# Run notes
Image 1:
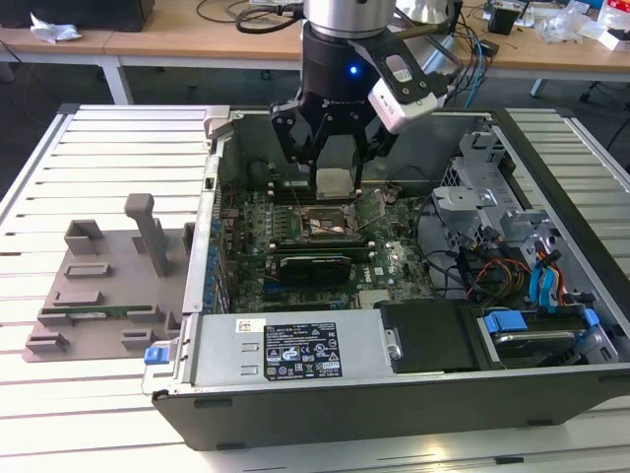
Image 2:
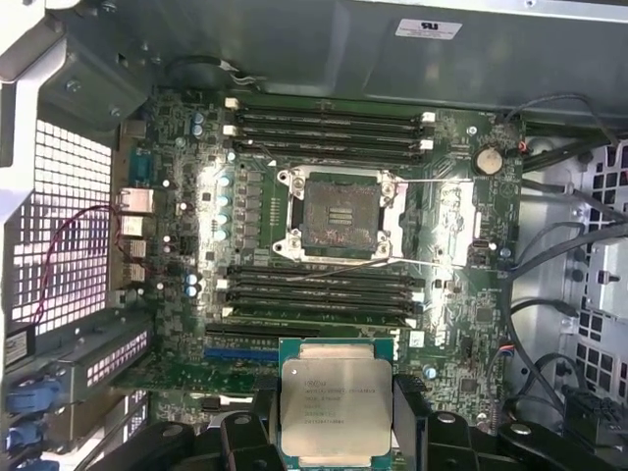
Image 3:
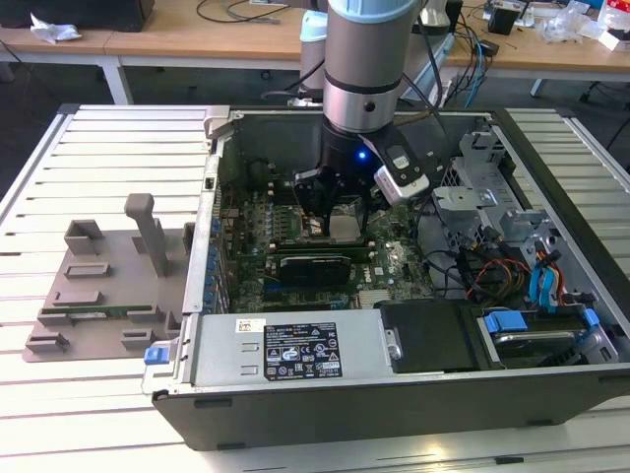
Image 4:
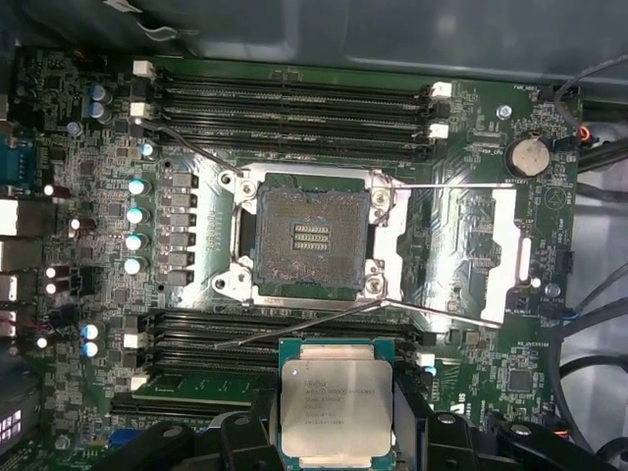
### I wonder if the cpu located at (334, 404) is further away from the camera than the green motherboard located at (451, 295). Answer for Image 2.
no

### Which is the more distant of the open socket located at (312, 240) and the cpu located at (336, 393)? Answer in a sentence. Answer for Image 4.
Between the cpu located at (336, 393) and the open socket located at (312, 240), the one that lies farther from the camera is the open socket.

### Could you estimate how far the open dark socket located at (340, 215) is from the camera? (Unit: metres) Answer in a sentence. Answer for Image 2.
The z-distance from the camera to the open dark socket located at (340, 215) is 0.31 m.

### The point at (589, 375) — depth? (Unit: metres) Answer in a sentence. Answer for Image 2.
The point at (589, 375) sits 0.31 m from the camera.

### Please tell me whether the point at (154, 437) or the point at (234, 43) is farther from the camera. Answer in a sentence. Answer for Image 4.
Of the point at (154, 437) and the point at (234, 43), the one with the larger depth is the point at (234, 43).

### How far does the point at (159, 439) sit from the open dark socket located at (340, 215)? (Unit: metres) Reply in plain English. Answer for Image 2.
Straight-line distance, the open dark socket located at (340, 215) to the point at (159, 439): 0.23 m.

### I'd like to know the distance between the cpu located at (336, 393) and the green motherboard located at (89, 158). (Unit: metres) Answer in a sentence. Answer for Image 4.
As the crow flies, the cpu located at (336, 393) to the green motherboard located at (89, 158) is 0.18 m.

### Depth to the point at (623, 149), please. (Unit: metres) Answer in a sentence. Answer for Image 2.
By my estimate, the point at (623, 149) is 0.29 m from the camera.

